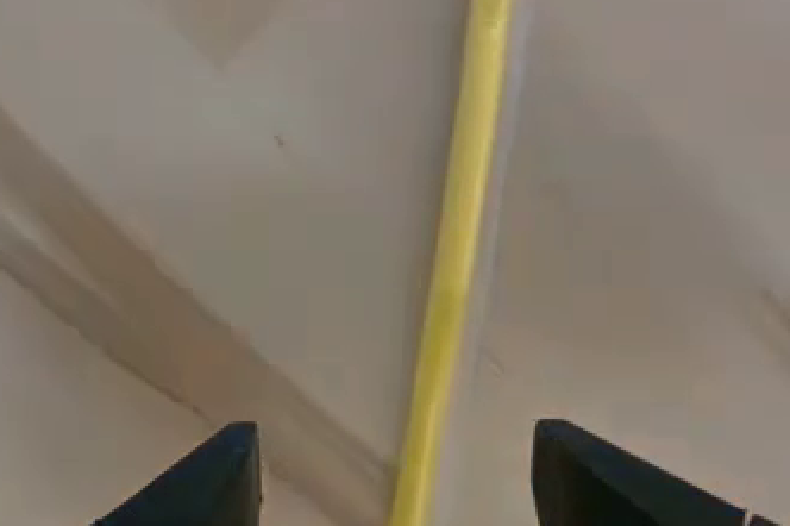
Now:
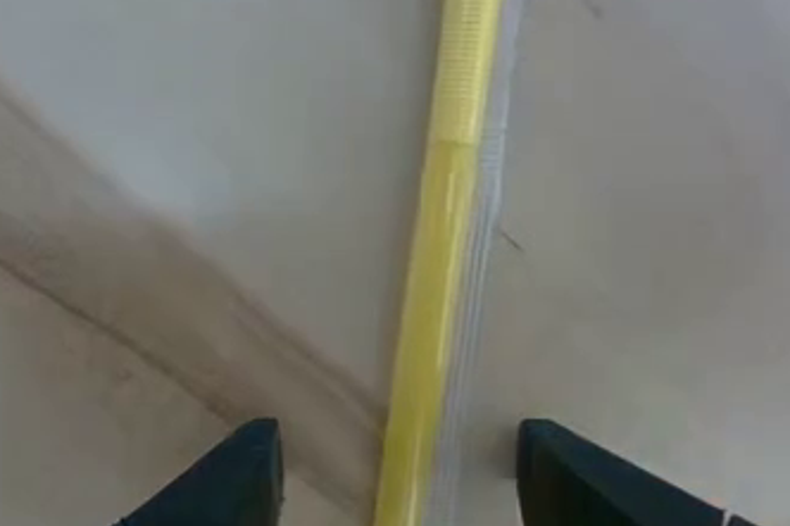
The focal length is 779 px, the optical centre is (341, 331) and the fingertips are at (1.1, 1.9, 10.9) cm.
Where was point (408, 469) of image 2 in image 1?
[414, 500]
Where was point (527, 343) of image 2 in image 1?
[503, 433]
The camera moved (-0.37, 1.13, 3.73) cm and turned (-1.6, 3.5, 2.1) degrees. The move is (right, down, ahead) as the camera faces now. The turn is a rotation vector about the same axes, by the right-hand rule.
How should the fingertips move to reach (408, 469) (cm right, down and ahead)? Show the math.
Same point in image 1: (414, 500)
Lens distortion: small
With the camera's turn undone = (414, 500) rotated by (1.6, -3.5, -2.1) degrees = (372, 475)
Parallax in x = 372 - 408 = -36 px
Pixels from centre = 372 - 341 = 31 px
Depth = (focal length × move right - pixels from centre × move ahead) / parallax = (779 × (-0.37) - 31 × 3.73) / (-36) = (-288.23 - 115.63) / (-36) = -403.86 / (-36) = 11.2 cm
Right of the camera = (x - centre x) × depth / focal length = (408 - 341) × 11.2 / 779 = 1.0 cm
Down from the camera = (y - centre y) × depth / focal length = (469 - 331) × 11.2 / 779 = 2.0 cm
From the fingertips = (right, down, depth) - fingertips = (1.0, 2.0, 11.2) - (1.1, 1.9, 10.9) = (-0.1, 0.1, 0.3) cm
Between the fingers? yes
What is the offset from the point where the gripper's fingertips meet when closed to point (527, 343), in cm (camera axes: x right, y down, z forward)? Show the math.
Same point in image 1: (503, 433)
Lens distortion: small
With the camera's turn undone = (503, 433) rotated by (1.6, -3.5, -2.1) degrees = (457, 405)
Parallax in x = 457 - 527 = -70 px
Pixels from centre = 457 - 341 = 116 px
Depth = (focal length × move right - pixels from centre × move ahead) / parallax = (779 × (-0.37) - 116 × 3.73) / (-70) = (-288.23 - 432.68) / (-70) = -720.91 / (-70) = 10.3 cm
Right of the camera = (x - centre x) × depth / focal length = (527 - 341) × 10.3 / 779 = 2.5 cm
Down from the camera = (y - centre y) × depth / focal length = (343 - 331) × 10.3 / 779 = 0.2 cm
From the fingertips = (right, down, depth) - fingertips = (2.5, 0.2, 10.3) - (1.1, 1.9, 10.9) = (1.4, -1.7, -0.6) cm
Between the fingers? maybe
